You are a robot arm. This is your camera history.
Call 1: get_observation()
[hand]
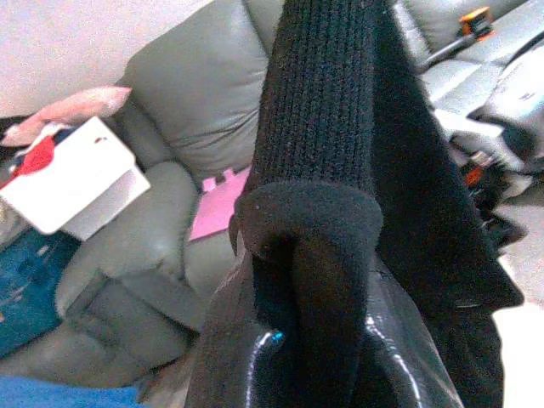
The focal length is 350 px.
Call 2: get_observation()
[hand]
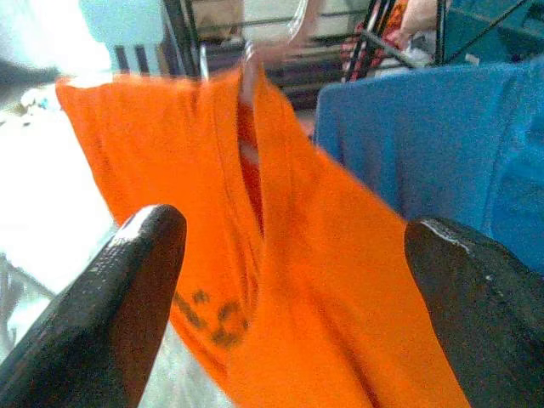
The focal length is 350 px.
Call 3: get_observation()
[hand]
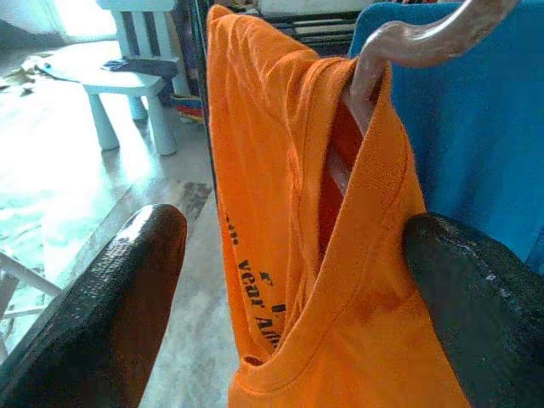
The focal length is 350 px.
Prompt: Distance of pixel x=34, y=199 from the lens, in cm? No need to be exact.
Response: The camera is 115 cm from pixel x=34, y=199.

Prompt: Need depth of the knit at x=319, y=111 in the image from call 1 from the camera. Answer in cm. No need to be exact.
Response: Depth: 6 cm.

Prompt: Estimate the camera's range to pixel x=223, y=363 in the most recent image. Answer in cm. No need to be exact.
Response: 77 cm or so.

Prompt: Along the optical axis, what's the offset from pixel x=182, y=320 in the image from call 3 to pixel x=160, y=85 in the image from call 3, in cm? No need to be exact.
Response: 32 cm, approximately.

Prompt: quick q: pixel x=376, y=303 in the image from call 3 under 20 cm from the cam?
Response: Yes.

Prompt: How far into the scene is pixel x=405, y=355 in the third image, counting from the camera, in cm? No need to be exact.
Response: Somewhere near 10 cm.

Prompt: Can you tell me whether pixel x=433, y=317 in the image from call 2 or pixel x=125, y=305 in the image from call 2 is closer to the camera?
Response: Pixel x=125, y=305 in the image from call 2 is nearer.

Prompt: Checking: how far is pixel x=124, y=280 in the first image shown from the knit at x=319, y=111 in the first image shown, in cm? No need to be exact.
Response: About 103 cm apart.

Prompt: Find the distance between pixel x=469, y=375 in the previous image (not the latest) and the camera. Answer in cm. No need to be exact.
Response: Estimated at 7 cm.

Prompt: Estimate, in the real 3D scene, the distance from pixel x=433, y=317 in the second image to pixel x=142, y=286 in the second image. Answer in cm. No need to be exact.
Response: Roughly 7 cm in a straight line.

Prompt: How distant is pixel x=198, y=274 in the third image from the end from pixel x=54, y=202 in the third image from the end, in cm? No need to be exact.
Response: About 48 cm apart.

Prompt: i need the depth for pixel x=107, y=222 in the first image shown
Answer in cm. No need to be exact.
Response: Around 113 cm.

